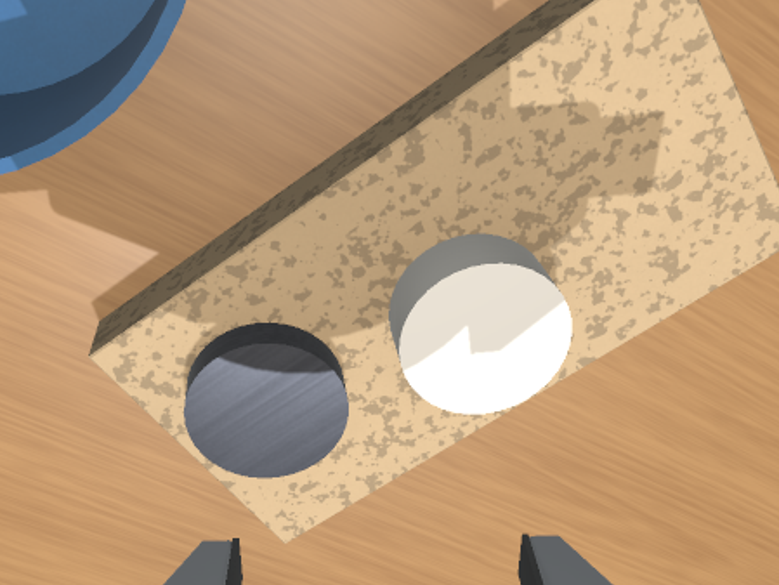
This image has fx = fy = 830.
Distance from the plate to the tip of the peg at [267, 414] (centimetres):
0.9
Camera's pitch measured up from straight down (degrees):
29
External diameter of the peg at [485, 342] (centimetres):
3.7
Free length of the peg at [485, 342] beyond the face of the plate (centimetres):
1.5
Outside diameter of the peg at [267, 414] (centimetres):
3.7
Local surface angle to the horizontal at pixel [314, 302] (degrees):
0
